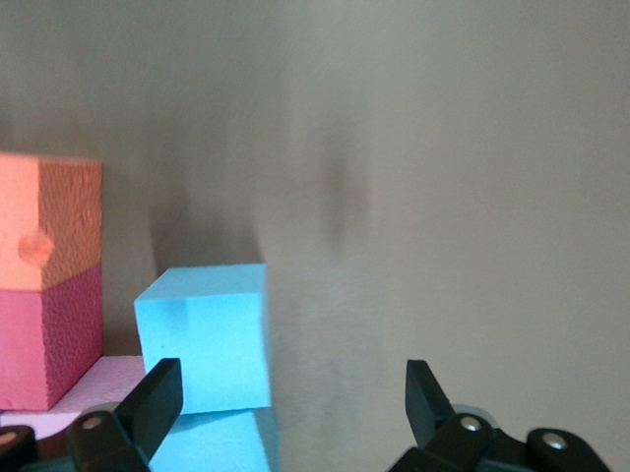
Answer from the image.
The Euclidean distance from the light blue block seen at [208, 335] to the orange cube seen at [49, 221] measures 9 cm.
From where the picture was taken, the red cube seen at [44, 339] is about 17 cm away.
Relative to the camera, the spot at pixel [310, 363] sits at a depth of 26 cm.
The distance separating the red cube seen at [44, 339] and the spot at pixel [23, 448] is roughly 9 cm.
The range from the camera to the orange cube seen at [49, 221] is 17 cm.
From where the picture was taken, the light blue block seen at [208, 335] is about 16 cm away.
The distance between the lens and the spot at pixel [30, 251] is 17 cm.
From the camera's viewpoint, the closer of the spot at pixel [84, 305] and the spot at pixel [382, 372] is the spot at pixel [84, 305].
